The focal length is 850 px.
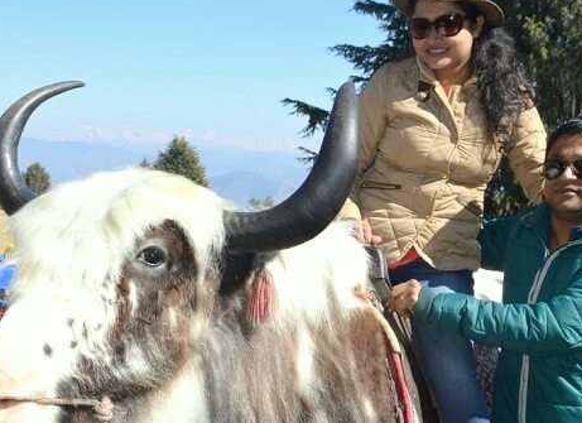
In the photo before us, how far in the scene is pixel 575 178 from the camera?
307 cm

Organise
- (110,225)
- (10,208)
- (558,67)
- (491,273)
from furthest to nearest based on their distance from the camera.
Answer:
(558,67), (491,273), (10,208), (110,225)

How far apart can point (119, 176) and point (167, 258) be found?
1.24 ft

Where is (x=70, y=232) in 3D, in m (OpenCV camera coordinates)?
(-0.64, 0.06, 2.49)

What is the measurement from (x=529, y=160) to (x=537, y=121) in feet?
0.55

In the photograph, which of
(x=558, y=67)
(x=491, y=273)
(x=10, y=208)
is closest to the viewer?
(x=10, y=208)

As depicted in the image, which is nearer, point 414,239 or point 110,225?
point 110,225

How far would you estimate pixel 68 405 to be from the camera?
232 cm

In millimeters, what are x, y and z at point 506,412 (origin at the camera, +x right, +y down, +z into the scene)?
(813, 756, 3202)

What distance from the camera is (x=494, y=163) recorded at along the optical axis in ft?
11.2

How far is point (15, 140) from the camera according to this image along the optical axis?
3.27m

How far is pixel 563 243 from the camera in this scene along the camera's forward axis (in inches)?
125

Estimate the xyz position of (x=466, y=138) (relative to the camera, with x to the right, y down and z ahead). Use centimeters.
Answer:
(69, -29, 335)

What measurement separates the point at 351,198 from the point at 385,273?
0.51 metres

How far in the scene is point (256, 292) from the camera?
9.02 ft

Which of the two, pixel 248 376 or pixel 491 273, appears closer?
pixel 248 376

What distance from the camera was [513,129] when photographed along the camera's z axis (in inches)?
137

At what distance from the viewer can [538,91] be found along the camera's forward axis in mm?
13284

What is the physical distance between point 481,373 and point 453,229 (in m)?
0.61

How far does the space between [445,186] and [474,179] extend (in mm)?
139

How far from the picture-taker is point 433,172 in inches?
133

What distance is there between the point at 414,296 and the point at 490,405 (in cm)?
74
